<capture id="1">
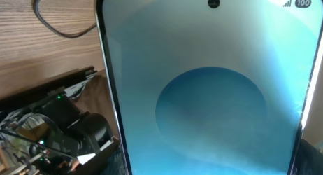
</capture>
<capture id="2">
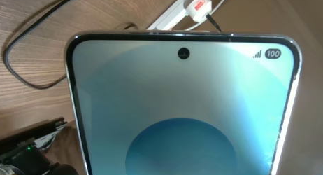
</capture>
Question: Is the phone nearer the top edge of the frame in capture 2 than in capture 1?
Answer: No.

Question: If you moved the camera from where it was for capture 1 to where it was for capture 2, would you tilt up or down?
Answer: Up.

